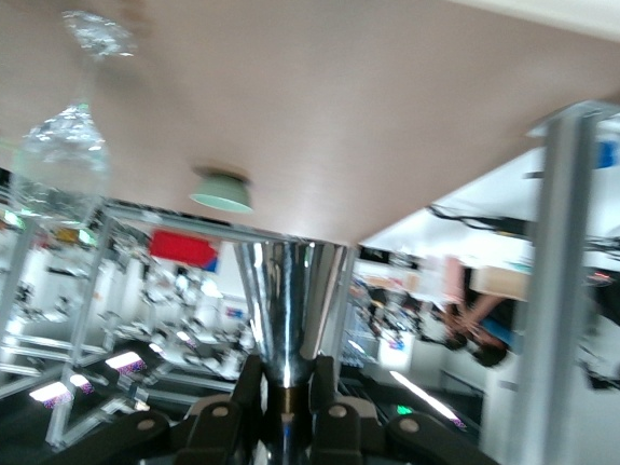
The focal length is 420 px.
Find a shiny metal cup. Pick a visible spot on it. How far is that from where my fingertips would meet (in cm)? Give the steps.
Where the fingertips would meet: at (288, 395), depth ~ 16.4 cm
Shiny metal cup: at (291, 278), depth ~ 12.9 cm
Ahead = object depth - fingertip depth = 12.9 - 16.4 = -3.5 cm
Right of the fingertips ~ 0.3 cm
Down from the fingertips ~ -5.0 cm
Straight-line distance = sqrt(ahead**2 + right**2 + down**2) = sqrt((-3.5)**2 + 0.3**2 + (-5.0)**2) = 6.1 cm
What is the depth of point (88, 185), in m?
0.404
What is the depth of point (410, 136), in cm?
53.3
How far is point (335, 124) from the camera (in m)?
0.537
